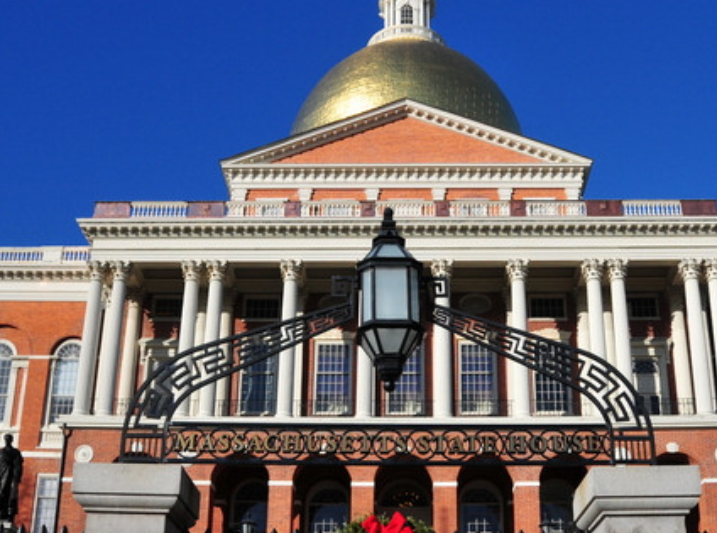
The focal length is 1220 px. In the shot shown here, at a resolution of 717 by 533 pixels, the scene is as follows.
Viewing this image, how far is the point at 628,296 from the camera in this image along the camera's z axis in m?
47.1

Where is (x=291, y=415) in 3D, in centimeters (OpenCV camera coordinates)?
(-232, 517, 4274)

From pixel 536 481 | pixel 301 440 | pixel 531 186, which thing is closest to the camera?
pixel 301 440

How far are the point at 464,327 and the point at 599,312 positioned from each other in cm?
3596

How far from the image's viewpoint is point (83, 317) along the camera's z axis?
48.7 meters

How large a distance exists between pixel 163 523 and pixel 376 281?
191cm

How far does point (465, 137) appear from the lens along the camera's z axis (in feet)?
164

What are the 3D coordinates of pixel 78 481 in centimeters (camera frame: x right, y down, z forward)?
(-164, 126, 726)

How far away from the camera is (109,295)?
4497 centimetres

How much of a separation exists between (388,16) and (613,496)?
60.2 m

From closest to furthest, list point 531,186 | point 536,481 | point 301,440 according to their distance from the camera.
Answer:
point 301,440 < point 536,481 < point 531,186

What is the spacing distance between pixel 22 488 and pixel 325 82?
2348 centimetres

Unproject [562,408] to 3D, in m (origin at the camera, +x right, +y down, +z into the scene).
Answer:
(7.52, 5.24, 44.96)

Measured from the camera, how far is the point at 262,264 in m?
45.1

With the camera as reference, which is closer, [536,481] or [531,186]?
[536,481]

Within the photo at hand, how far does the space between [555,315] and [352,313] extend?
3984 centimetres

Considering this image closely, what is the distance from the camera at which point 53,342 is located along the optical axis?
48.4 metres

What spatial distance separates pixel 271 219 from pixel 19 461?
68.1ft

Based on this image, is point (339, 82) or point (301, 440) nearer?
point (301, 440)

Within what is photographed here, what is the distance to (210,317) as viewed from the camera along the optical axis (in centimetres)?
4403

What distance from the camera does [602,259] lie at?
44.0 meters

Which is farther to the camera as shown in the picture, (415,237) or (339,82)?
(339,82)

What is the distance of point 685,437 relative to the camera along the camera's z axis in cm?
4168
